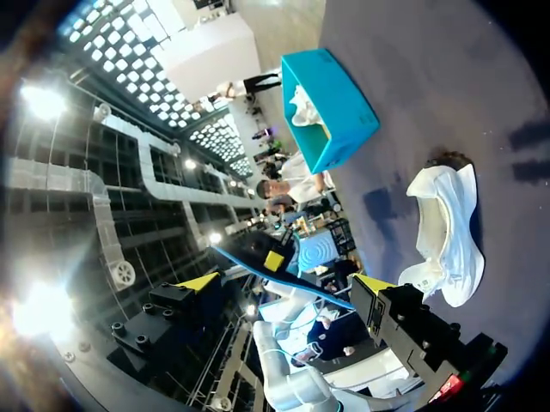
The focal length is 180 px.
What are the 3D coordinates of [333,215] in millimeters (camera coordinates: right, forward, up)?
(1137, 4316, -119)

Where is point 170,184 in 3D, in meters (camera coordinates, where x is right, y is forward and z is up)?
(-4.087, 5.351, 0.944)

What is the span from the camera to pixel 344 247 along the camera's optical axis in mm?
3659

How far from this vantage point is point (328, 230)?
11.370 ft

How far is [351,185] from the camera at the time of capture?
718 mm

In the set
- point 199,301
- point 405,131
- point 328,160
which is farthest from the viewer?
point 328,160

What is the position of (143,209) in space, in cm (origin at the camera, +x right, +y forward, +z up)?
(-409.9, 395.1, 3.2)

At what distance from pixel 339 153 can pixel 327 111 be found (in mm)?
162

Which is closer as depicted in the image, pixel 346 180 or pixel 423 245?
pixel 423 245

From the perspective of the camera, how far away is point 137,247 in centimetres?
334.3

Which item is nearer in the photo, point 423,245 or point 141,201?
point 423,245

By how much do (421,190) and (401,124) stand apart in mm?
188

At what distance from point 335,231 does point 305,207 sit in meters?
0.848

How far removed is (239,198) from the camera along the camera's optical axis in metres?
7.635

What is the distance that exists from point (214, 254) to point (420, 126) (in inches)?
276.86

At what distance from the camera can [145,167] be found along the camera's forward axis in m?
4.317

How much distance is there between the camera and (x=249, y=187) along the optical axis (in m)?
7.712

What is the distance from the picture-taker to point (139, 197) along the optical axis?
392.4 centimetres

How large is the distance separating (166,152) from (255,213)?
4612 millimetres

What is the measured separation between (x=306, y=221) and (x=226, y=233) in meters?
3.832

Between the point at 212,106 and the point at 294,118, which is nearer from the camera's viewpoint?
the point at 294,118

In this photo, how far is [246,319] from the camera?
19.143ft

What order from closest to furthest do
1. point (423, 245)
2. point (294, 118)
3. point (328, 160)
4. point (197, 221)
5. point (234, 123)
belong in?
point (423, 245)
point (328, 160)
point (294, 118)
point (197, 221)
point (234, 123)
